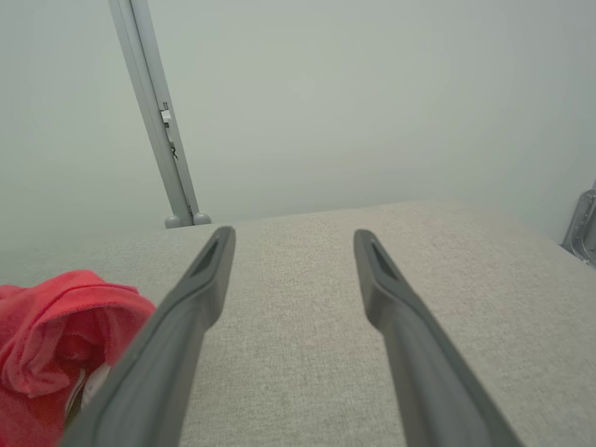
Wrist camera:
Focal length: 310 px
distance the garment seen at (28,348) to the surface at (568,411) = 306mm
the garment seen at (28,348) observed depth = 132mm
distance from camera to the surface at (105,92) = 589mm
deeper of the surface at (568,411) and the surface at (417,254) = The surface at (417,254)
the surface at (259,28) → the surface at (105,92) length = 332mm
